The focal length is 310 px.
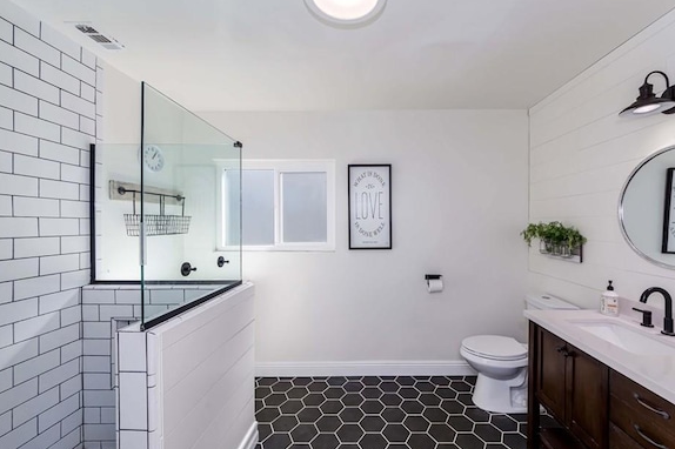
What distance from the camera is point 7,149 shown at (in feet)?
4.77

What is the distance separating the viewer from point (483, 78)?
2.12 meters

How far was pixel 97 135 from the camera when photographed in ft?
6.28

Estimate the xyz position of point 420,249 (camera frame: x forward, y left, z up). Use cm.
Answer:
(272, -74, -22)

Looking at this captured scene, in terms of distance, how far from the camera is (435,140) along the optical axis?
2.71 meters

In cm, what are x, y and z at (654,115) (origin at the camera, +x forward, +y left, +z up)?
(153, -160, 55)

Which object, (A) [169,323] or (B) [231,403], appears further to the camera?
(B) [231,403]

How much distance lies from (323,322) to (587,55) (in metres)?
2.64

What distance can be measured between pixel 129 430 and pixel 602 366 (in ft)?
6.05

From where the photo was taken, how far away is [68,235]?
5.72 feet

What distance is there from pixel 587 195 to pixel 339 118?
1.93 meters

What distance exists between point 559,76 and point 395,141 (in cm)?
122

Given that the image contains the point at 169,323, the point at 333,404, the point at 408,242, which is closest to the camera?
the point at 169,323

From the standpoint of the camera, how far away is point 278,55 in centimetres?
186

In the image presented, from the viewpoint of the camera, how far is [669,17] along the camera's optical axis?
56.5 inches

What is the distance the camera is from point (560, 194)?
2251 mm

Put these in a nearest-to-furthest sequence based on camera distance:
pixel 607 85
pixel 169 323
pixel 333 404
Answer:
pixel 169 323
pixel 607 85
pixel 333 404

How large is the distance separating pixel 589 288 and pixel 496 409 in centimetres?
105

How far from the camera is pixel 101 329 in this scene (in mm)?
1798

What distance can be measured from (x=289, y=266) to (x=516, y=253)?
6.57ft

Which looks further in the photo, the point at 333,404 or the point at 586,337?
the point at 333,404

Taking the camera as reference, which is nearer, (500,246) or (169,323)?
(169,323)

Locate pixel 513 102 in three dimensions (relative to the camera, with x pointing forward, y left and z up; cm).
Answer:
(254, -146, 101)
